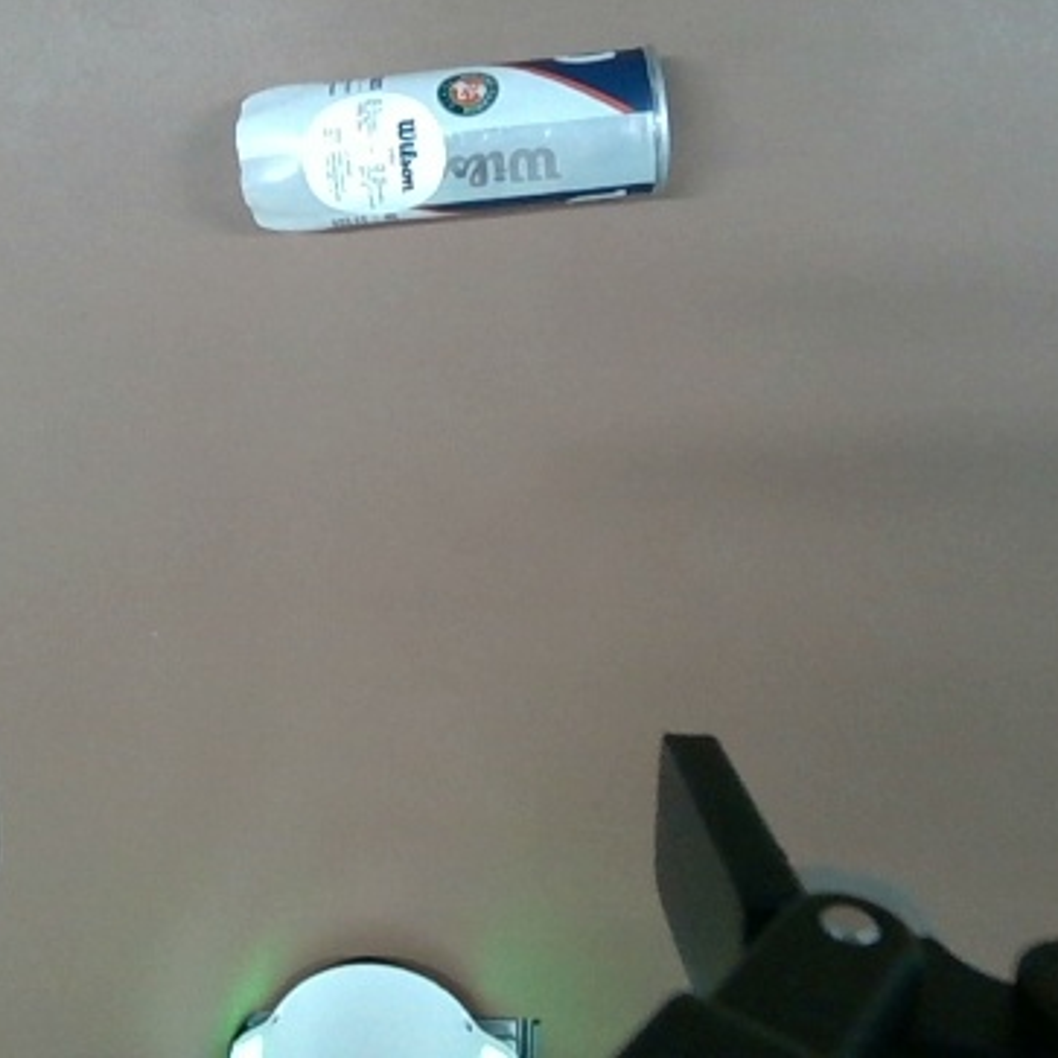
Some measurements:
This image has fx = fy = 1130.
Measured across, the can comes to 7.0 centimeters.
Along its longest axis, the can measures 21.0 centimeters.
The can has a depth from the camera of 55.0 centimeters.
